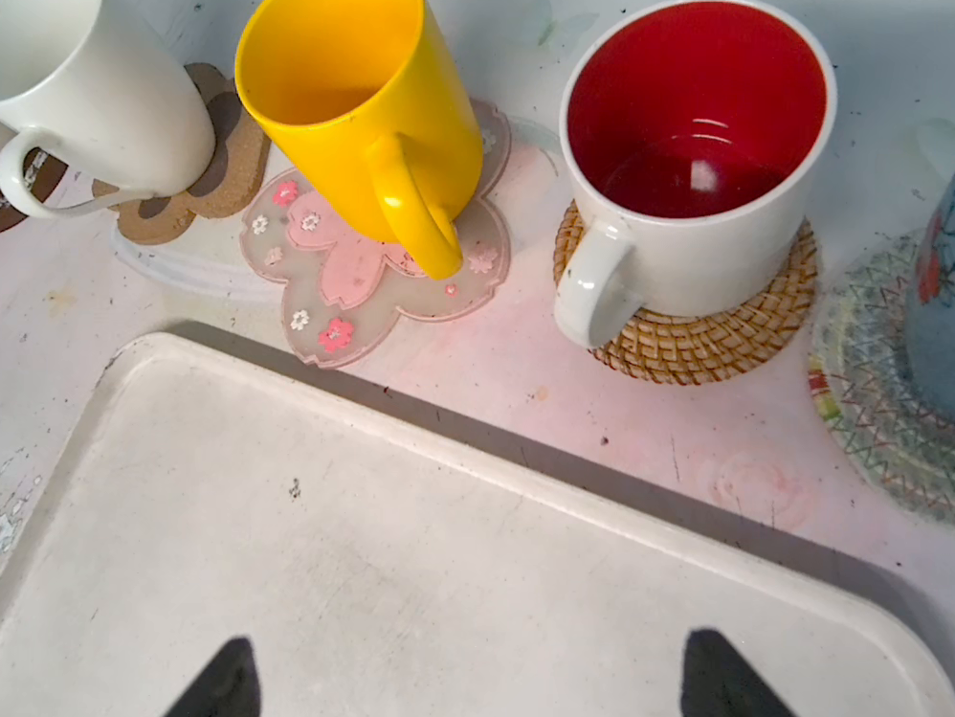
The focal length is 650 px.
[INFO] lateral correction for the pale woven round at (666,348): Right.
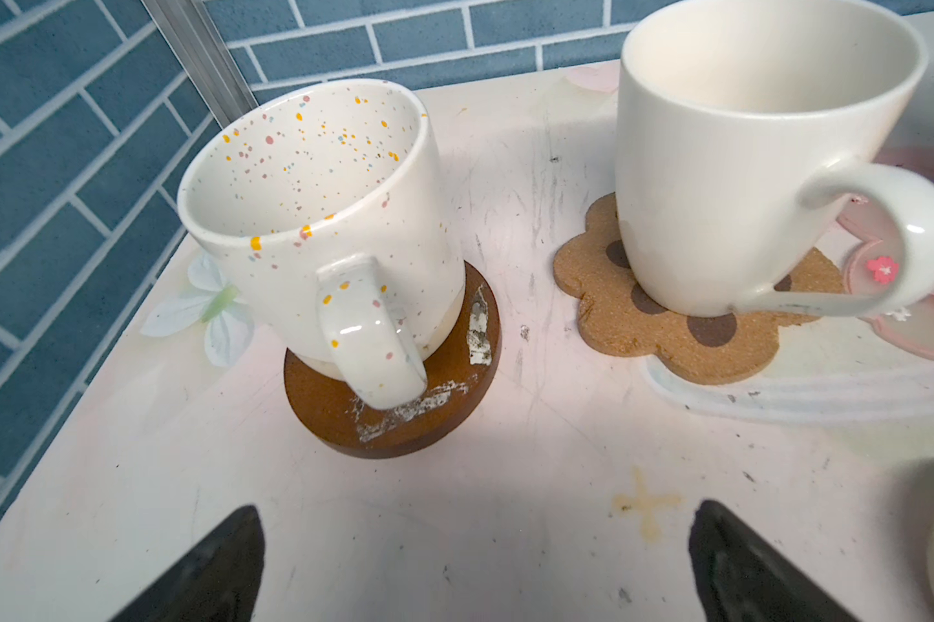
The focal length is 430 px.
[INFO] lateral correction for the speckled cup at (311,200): Left.
